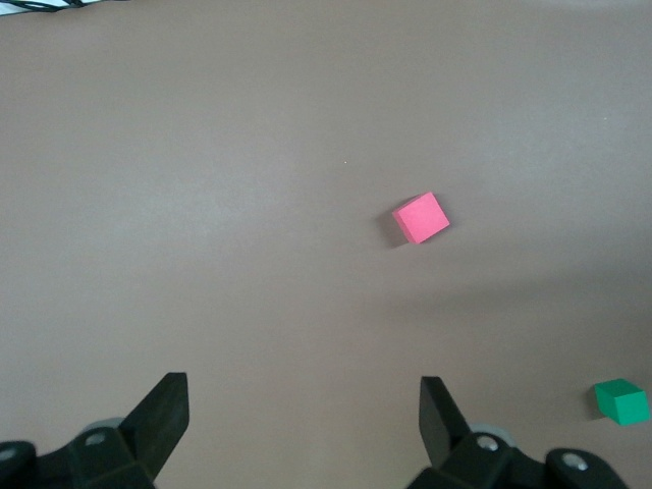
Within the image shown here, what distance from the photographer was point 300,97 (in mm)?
649

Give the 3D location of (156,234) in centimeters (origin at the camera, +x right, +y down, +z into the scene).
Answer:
(-29.3, -2.4, 66.7)

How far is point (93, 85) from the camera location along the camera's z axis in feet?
2.131

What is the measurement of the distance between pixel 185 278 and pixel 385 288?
340mm

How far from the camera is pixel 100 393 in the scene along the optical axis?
689 millimetres

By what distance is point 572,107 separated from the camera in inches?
25.41

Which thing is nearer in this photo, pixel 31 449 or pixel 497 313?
pixel 31 449

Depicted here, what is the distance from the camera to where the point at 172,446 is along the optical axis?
0.137m

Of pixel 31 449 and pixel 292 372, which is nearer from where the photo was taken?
pixel 31 449

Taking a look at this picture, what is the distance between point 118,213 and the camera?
0.665 meters

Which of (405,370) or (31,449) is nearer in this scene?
(31,449)

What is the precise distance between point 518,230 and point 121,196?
0.670 meters

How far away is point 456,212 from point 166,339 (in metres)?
0.542

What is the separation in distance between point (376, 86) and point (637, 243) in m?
0.513

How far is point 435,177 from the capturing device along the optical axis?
656 mm

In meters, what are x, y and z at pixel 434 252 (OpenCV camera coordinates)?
(0.177, 0.005, 0.665)

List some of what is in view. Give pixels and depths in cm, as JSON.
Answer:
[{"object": "pink cube", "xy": [420, 219], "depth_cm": 60.2}]

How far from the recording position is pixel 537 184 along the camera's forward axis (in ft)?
2.150
